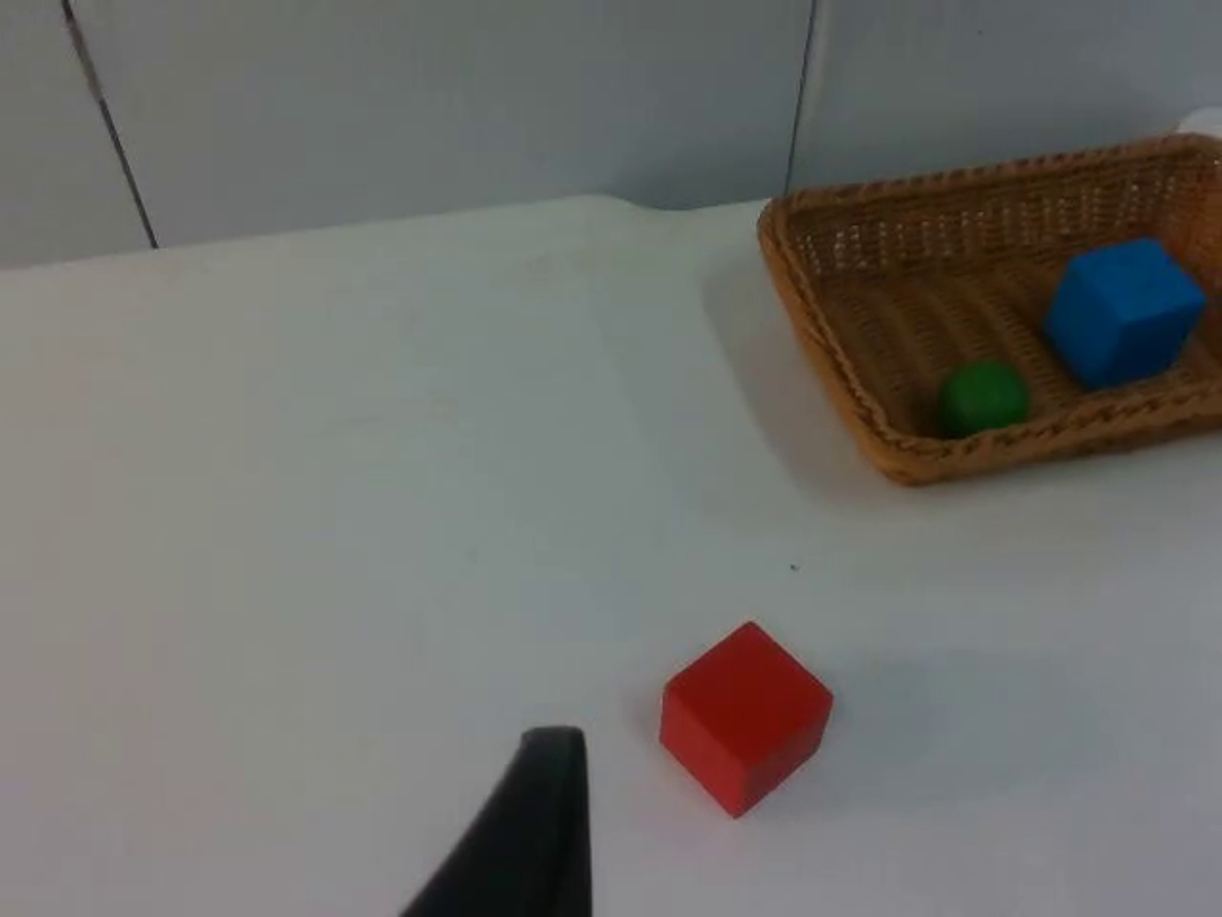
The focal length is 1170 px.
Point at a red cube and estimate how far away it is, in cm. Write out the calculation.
Position in the image: (745, 711)
Endpoints: (688, 767), (797, 664)
Size in the image = √((797 − 688)² + (767 − 664)²) = 150 px
True size ≈ 6.2 cm
Depth = focal length × true size ÷ size in the image = 1170 × 6.2 ÷ 150 = 48.4 cm
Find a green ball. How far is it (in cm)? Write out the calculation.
Position in the image: (982, 396)
Endpoints: (939, 407), (1024, 385)
Size in the image = √((1024 − 939)² + (407 − 385)²) = 88 px
True size ≈ 4.1 cm
Depth = focal length × true size ÷ size in the image = 1170 × 4.1 ÷ 88 = 54.5 cm
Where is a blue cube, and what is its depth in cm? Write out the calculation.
Position in the image: (1121, 319)
Endpoints: (1072, 260), (1169, 365)
Size in the image = √((1169 − 1072)² + (365 − 260)²) = 143 px
True size ≈ 7.7 cm
Depth = focal length × true size ÷ size in the image = 1170 × 7.7 ÷ 143 = 63.0 cm
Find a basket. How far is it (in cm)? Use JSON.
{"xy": [913, 277], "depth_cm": 66.9}
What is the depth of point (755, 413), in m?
0.623
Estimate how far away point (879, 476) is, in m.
0.596
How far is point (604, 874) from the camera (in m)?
0.460
